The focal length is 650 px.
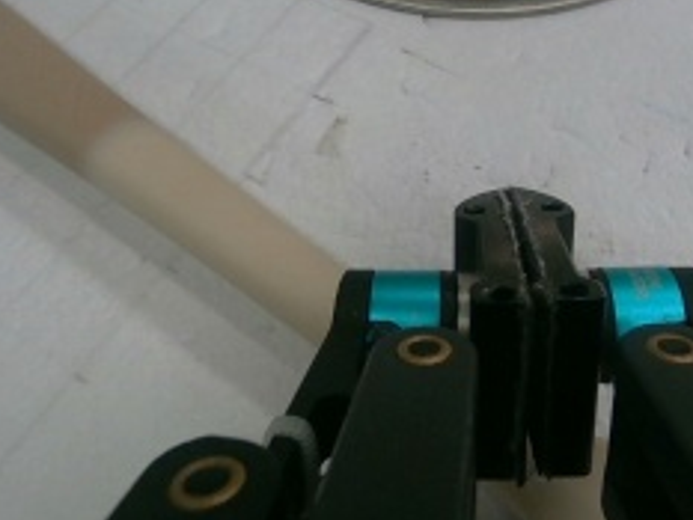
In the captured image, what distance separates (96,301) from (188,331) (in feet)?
0.062

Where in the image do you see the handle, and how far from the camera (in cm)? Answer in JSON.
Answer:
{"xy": [34, 90], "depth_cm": 14.3}

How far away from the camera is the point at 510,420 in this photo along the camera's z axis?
73mm

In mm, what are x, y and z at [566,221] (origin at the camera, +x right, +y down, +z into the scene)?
(32, -5, 89)

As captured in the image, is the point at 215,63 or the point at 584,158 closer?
the point at 584,158

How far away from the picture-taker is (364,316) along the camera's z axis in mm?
79

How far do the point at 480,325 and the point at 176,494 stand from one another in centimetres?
3.5

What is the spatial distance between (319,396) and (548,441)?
27mm

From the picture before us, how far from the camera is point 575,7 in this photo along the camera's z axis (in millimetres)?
147

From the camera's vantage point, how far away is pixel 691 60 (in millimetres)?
137

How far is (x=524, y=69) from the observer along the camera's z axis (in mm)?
140

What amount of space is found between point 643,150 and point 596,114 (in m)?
0.013

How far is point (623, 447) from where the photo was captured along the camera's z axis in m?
0.067

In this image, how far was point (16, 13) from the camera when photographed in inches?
6.18

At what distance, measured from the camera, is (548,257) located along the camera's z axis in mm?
78

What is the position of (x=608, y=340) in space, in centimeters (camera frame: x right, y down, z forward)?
(3.0, 0.9, 7.3)

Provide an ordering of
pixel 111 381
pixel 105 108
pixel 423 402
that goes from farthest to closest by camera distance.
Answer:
pixel 105 108 > pixel 111 381 > pixel 423 402

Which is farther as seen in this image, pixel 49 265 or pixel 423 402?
pixel 49 265
